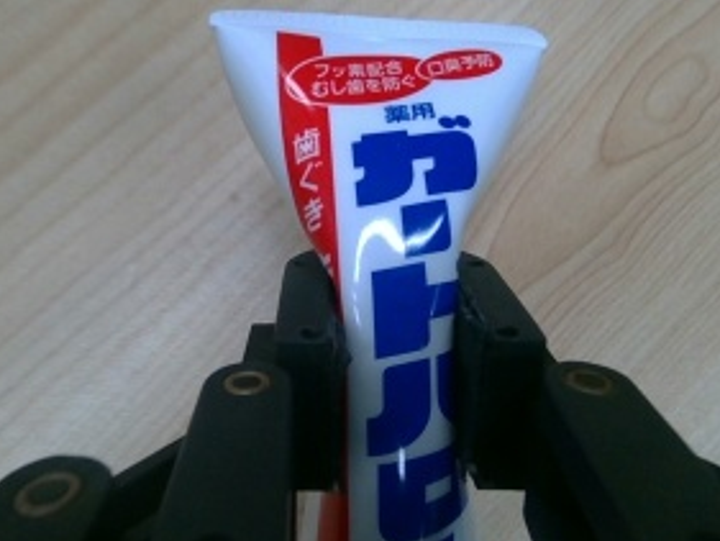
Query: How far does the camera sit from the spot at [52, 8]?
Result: 0.144 m
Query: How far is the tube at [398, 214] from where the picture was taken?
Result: 0.088 m
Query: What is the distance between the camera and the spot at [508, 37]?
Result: 0.093 m
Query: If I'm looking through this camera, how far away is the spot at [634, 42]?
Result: 0.162 m
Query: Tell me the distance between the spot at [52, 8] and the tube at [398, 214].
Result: 0.123 m
